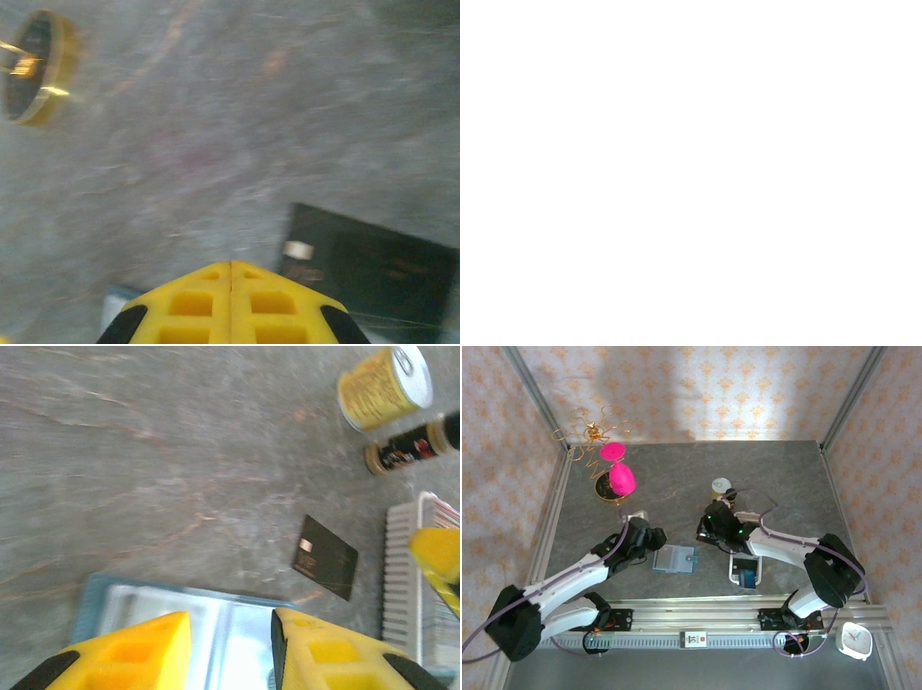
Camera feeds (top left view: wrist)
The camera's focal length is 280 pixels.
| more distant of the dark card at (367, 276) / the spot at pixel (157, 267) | spot at pixel (157, 267) |
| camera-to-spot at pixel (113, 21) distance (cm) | 31 |
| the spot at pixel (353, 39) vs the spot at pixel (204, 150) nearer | spot at pixel (353, 39) |
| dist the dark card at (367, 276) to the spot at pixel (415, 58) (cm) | 12 |
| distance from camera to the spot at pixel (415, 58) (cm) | 15 |
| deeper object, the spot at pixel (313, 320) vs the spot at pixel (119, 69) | spot at pixel (119, 69) |
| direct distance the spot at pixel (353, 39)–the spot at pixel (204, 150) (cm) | 12 |
